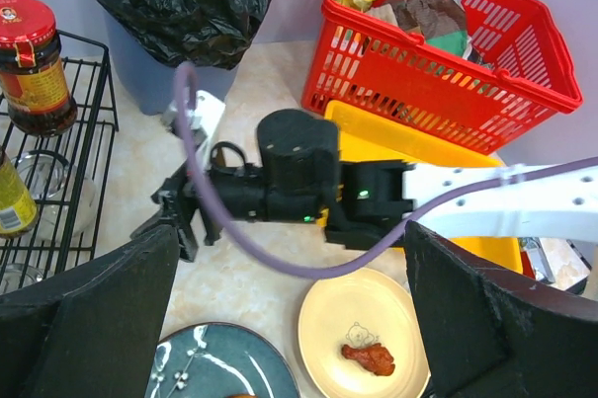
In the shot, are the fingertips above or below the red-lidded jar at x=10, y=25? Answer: below
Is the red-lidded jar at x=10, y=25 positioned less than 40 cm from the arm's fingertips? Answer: yes
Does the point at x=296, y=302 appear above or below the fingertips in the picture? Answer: below
